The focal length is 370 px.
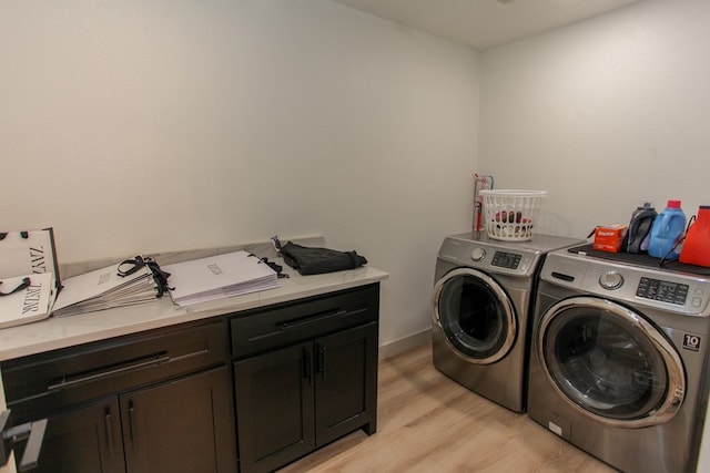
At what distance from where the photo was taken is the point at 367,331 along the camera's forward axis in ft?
5.61

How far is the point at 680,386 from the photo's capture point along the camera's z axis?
54.5 inches

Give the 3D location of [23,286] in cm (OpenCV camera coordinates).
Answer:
(-113, 17, 125)

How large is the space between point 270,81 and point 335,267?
102 centimetres

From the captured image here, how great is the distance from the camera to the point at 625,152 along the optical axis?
2.11m

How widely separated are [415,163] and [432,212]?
1.29 ft

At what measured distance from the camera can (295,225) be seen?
2076 millimetres

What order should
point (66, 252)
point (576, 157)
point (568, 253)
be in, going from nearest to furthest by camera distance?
point (66, 252) → point (568, 253) → point (576, 157)

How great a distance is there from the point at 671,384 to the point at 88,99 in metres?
2.57

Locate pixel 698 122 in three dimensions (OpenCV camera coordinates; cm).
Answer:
(173, -57, 184)

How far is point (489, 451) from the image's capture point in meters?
1.76

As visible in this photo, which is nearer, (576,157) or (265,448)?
(265,448)

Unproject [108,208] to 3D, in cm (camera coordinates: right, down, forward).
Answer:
(-106, -12, 158)

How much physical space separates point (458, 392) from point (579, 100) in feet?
6.41

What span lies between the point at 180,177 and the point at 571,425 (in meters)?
2.21

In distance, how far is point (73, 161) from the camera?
4.91ft

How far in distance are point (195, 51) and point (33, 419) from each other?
1.52 metres

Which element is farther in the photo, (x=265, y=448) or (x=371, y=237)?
(x=371, y=237)

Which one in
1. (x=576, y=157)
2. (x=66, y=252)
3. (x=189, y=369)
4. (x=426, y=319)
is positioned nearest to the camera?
(x=189, y=369)

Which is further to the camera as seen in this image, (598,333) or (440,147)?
(440,147)

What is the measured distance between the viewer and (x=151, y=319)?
46.9 inches

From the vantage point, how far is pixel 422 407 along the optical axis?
6.81 ft

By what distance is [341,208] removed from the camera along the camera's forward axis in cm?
224
